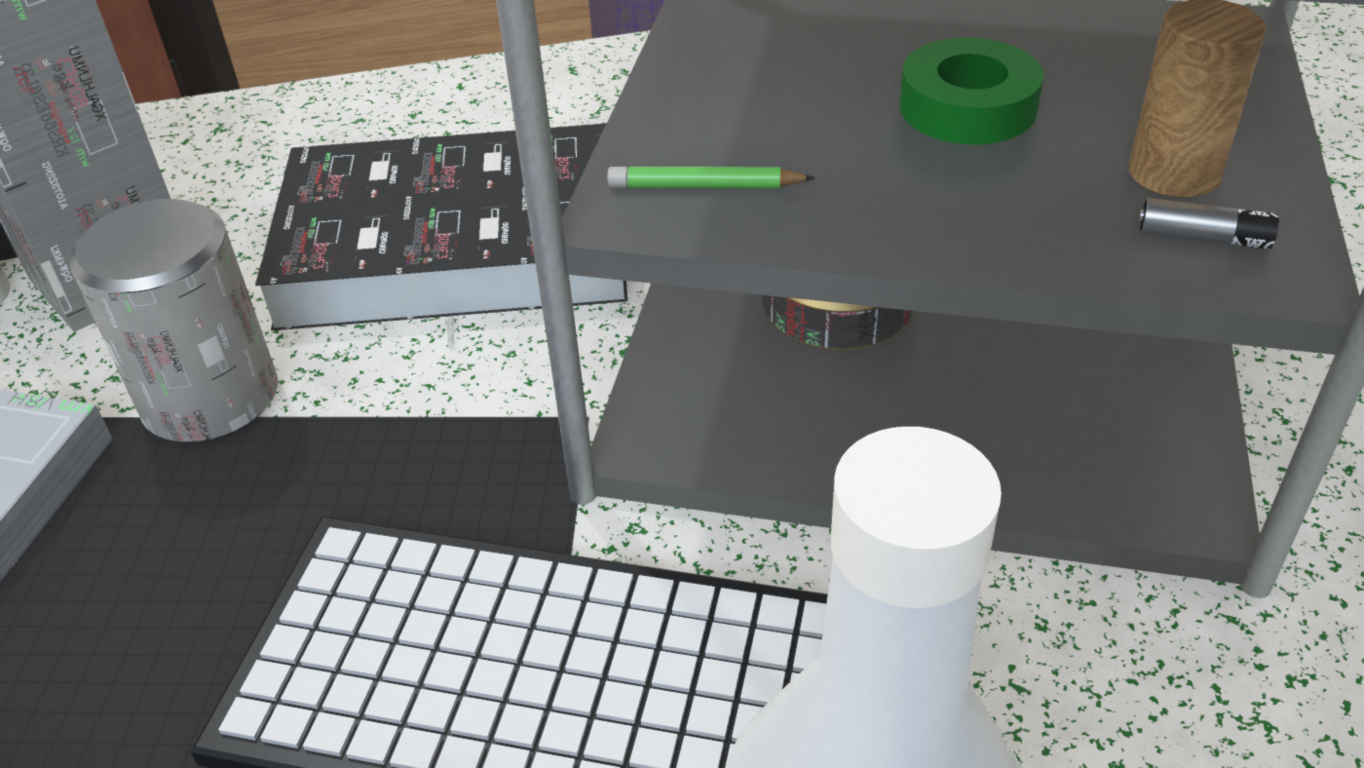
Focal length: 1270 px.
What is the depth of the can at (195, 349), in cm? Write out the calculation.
True size ≈ 12.6 cm
Edge pixels: (128, 205), (233, 432)
Size in pixels = √((233 - 128)² + (432 - 205)²) = 250 px
Depth = focal length · true size / size in pixels = 1270 · 12.6 / 250 = 64.0 cm
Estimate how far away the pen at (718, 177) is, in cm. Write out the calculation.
True size ≈ 8.9 cm
Edge pixels: (608, 177), (814, 177)
Size in pixels = 814 - 608 = 206 px
Depth = focal length · true size / size in pixels = 1270 · 8.9 / 206 = 54.9 cm
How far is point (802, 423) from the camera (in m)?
0.646
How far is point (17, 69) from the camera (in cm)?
65.1
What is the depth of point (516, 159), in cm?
80.0
